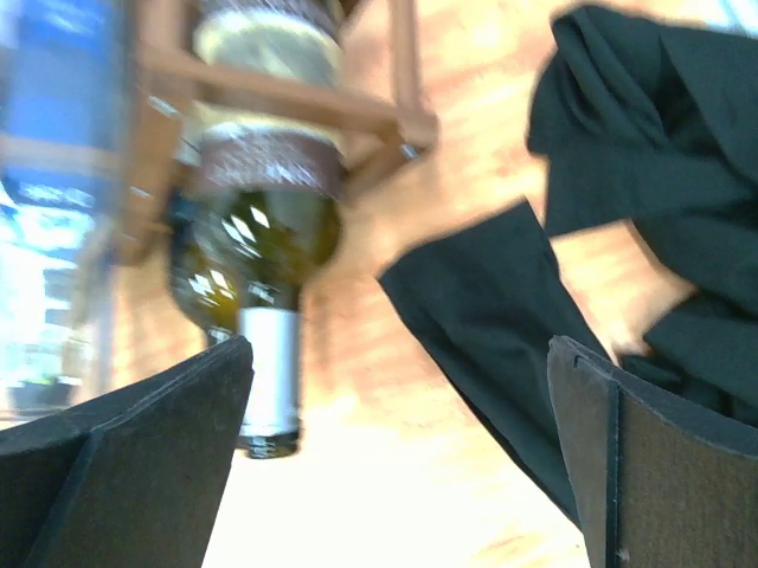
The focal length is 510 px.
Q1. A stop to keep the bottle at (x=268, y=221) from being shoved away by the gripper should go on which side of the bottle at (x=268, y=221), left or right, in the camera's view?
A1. Left

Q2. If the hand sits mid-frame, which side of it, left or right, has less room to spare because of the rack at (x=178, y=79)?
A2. Left

